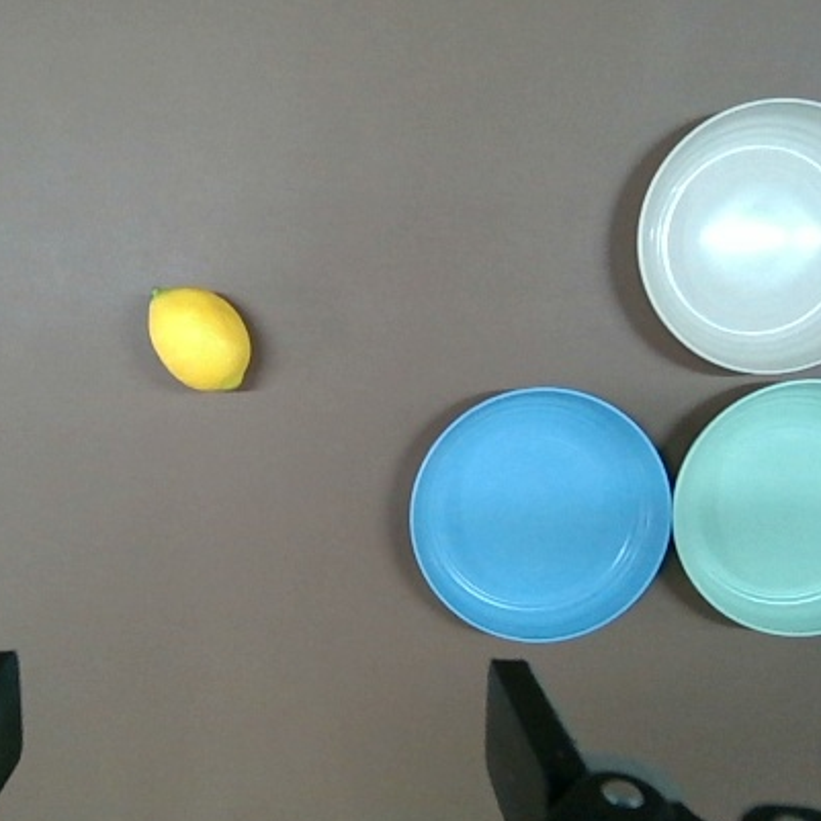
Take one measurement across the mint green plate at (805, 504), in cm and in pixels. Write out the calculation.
True size: about 19.6 cm
Edges: (808, 381), (808, 635)
Apparent size = 635 - 381 = 254 px
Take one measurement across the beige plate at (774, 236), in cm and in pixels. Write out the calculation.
True size: about 19.5 cm
Edges: (775, 103), (775, 373)
Apparent size = 373 - 103 = 270 px
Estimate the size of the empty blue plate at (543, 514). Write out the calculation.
True size: about 19.8 cm
Edges: (410, 514), (670, 514)
Apparent size = 670 - 410 = 260 px
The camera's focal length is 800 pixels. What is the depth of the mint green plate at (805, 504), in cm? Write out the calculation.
Depth = focal length * true size / apparent size = 800 * 19.6 / 254 = 61.7 cm
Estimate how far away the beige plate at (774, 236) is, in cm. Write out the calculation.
Depth = focal length * true size / apparent size = 800 * 19.5 / 270 = 57.8 cm
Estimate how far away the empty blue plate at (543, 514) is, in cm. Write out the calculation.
Depth = focal length * true size / apparent size = 800 * 19.8 / 260 = 60.9 cm
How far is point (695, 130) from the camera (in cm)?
58.9
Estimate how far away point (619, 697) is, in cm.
63.4
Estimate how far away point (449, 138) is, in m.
0.599
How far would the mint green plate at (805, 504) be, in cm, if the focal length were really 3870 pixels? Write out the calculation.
Depth = focal length * true size / apparent size = 3870 * 19.6 / 254 = 298.6 cm
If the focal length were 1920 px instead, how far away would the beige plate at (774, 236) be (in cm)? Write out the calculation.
Depth = focal length * true size / apparent size = 1920 * 19.5 / 270 = 138.7 cm
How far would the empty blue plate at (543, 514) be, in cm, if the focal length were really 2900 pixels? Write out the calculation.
Depth = focal length * true size / apparent size = 2900 * 19.8 / 260 = 220.8 cm
